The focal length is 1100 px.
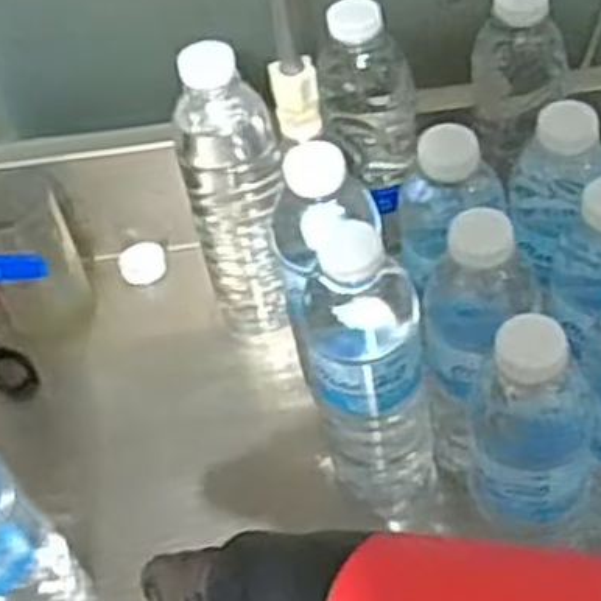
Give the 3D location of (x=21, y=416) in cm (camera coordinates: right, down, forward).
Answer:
(-21.1, 8.7, 86.7)

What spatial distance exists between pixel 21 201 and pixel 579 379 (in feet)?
1.43

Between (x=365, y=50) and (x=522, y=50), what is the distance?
9.4cm

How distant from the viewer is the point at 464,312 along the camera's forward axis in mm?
566

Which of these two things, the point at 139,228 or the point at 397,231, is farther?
the point at 139,228

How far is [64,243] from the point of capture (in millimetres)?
754

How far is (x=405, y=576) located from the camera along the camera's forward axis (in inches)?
15.43

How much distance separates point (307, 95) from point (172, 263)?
23.6 cm

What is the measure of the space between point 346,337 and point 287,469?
138 millimetres

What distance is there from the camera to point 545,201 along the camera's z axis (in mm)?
590

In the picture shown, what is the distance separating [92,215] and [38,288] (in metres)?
0.08

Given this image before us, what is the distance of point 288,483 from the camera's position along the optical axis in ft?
2.20

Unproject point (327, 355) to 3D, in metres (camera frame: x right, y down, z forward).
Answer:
(0.014, 0.028, 0.568)

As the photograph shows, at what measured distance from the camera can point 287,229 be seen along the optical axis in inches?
22.54

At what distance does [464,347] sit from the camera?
1.858ft

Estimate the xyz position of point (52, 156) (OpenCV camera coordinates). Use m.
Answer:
(-0.174, -0.102, 0.791)

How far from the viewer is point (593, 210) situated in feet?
1.72

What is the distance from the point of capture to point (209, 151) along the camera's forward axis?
25.71 inches

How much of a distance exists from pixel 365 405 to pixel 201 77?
20.7 cm

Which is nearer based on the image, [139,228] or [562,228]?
[562,228]

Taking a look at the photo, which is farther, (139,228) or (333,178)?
(139,228)
